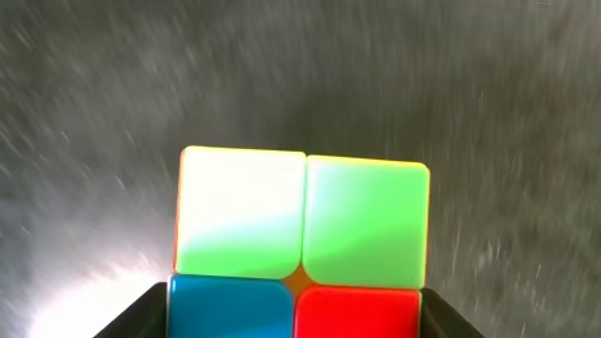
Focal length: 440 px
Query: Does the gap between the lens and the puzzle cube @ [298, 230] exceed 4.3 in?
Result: No
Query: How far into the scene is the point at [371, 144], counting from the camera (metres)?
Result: 0.187 m
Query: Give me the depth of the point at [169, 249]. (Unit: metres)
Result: 0.177 m
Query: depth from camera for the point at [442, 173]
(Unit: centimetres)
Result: 18.8 cm
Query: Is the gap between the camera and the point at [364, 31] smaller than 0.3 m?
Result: Yes
